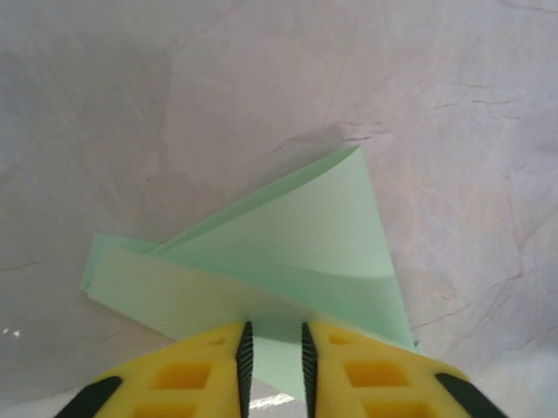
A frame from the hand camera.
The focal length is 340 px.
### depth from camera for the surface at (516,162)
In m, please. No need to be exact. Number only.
0.14

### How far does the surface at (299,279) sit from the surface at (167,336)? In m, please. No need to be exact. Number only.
0.04

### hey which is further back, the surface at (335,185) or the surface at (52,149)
surface at (335,185)

